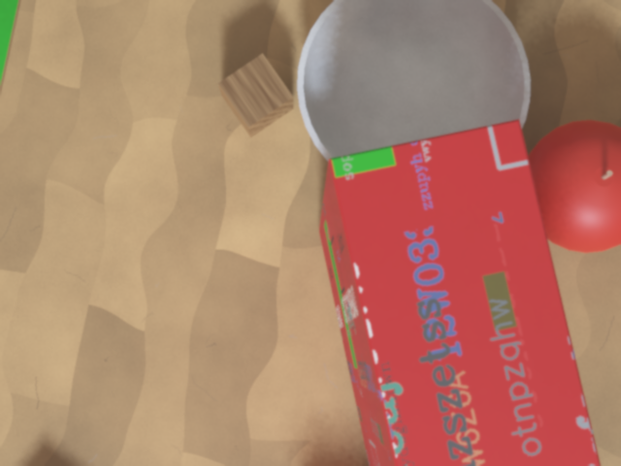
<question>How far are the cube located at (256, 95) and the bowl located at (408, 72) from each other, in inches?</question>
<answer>3 in</answer>
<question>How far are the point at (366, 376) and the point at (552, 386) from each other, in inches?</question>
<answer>3 in</answer>
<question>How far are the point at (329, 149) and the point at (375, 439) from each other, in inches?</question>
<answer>7 in</answer>
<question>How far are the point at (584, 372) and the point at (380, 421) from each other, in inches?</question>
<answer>9 in</answer>
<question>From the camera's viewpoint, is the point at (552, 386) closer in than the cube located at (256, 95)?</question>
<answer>Yes</answer>
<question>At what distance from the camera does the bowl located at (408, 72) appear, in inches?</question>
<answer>23 in</answer>
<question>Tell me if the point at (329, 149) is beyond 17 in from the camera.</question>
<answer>Yes</answer>
